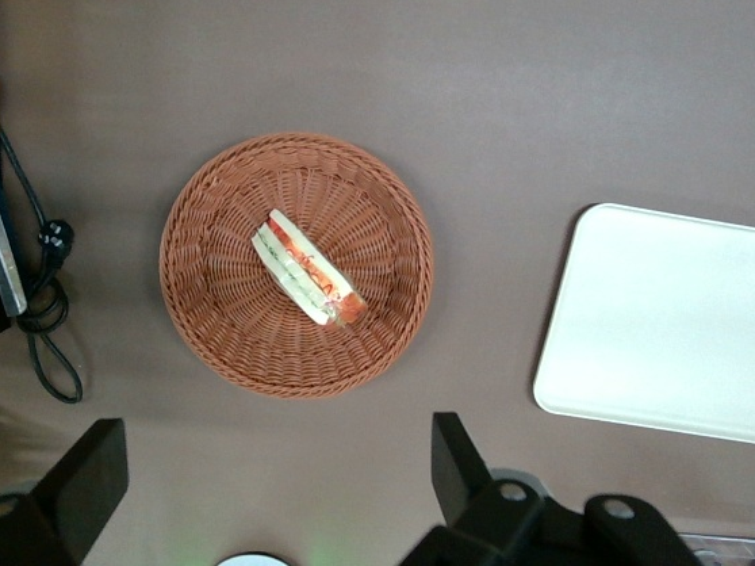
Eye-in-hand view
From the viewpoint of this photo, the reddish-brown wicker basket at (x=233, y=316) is 60 cm away.
